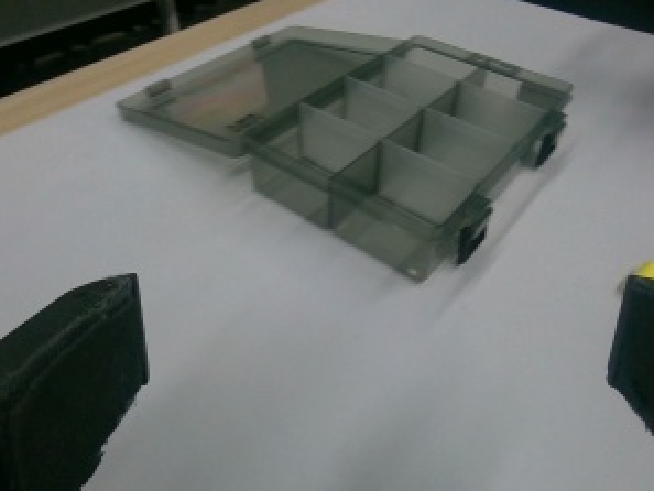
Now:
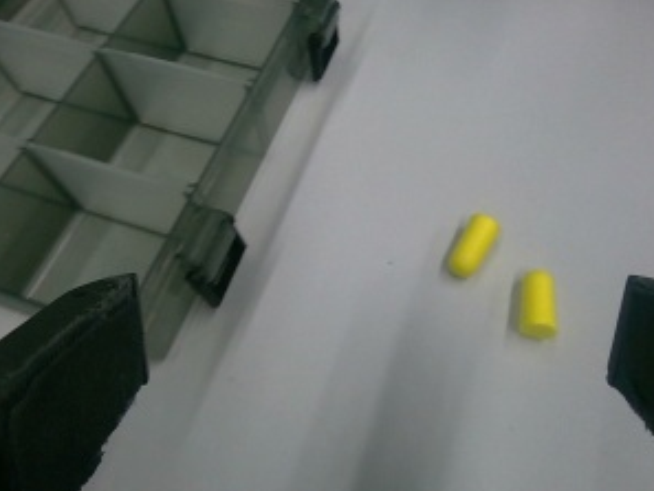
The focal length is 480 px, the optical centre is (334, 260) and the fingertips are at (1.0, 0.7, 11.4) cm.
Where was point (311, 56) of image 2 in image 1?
[540, 149]
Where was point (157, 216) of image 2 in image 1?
[430, 207]
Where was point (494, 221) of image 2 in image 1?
out of view
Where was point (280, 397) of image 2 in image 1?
[496, 327]
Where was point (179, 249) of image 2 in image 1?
[466, 211]
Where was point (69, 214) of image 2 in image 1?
[367, 195]
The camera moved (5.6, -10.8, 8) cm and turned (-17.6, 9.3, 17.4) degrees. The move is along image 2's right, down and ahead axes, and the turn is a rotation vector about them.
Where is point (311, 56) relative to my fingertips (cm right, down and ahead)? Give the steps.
Same point in image 1: (540, 149)
Lens distortion: small
With the camera's turn undone = (540, 149) rotated by (17.6, -9.3, -17.4) degrees = (407, -65)
Parallax in y = -65 - 56 = -121 px
Pixels from centre = -65 - 260 = -325 px
Depth = (focal length * move down - pixels from centre * move ahead) / parallax = (480 * (-10.8) - (-325) * 8) / (-121) = (-5184 - (-2600)) / (-121) = -2584 / (-121) = 21.4 cm
Right of the camera = (x - centre x) * depth / focal length = (311 - 334) * 21.4 / 480 = -1.0 cm
Down from the camera = (y - centre y) * depth / focal length = (56 - 260) * 21.4 / 480 = -9.1 cm
Offset = (right, down, depth) - fingertips = (-1.0, -9.1, 21.4) - (1.0, 0.7, 11.4) = (-2.0, -9.8, 10.0) cm
Between the fingers? no
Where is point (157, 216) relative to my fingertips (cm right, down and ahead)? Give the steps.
Same point in image 1: (430, 207)
Lens distortion: small
With the camera's turn undone = (430, 207) rotated by (17.6, -9.3, -17.4) degrees = (311, 34)
Parallax in y = 34 - 216 = -182 px
Pixels from centre = 34 - 260 = -226 px
Depth = (focal length * move down - pixels from centre * move ahead) / parallax = (480 * (-10.8) - (-226) * 8) / (-182) = (-5184 - (-1808)) / (-182) = -3376 / (-182) = 18.5 cm
Right of the camera = (x - centre x) * depth / focal length = (157 - 334) * 18.5 / 480 = -6.8 cm
Down from the camera = (y - centre y) * depth / focal length = (216 - 260) * 18.5 / 480 = -1.7 cm
Offset = (right, down, depth) - fingertips = (-6.8, -1.7, 18.5) - (1.0, 0.7, 11.4) = (-7.8, -2.4, 7.1) cm
Between the fingers? no
